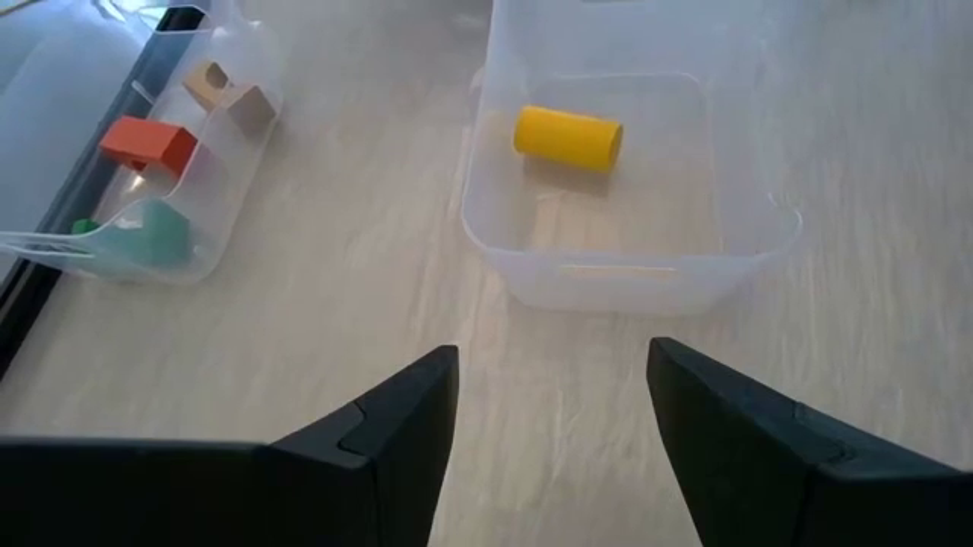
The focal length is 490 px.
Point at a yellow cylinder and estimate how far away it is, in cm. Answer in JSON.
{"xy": [566, 137], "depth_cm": 29.1}
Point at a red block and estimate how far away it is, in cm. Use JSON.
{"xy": [143, 143], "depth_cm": 34.4}
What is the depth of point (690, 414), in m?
0.085
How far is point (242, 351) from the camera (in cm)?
29.9
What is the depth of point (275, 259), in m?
0.325
